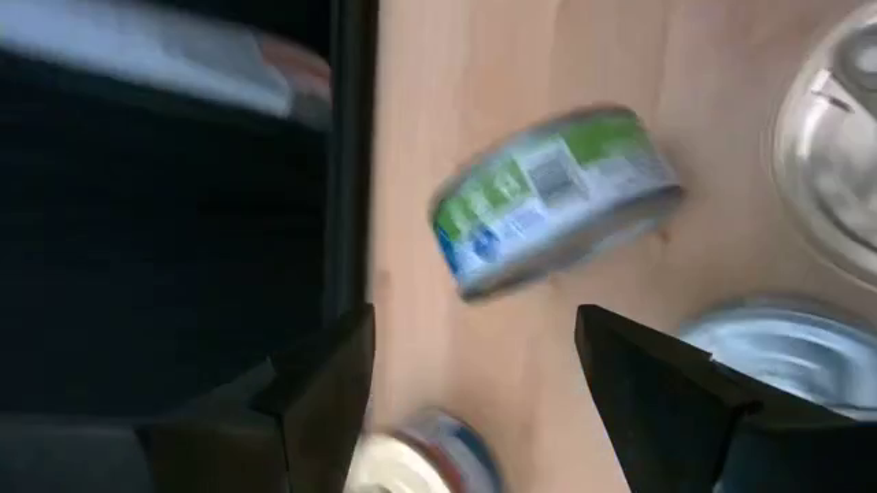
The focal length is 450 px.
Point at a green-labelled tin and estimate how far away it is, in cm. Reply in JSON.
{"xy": [570, 186], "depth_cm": 12.5}
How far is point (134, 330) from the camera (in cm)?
91.0
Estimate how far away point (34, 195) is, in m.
0.795
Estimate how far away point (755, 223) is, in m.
0.160
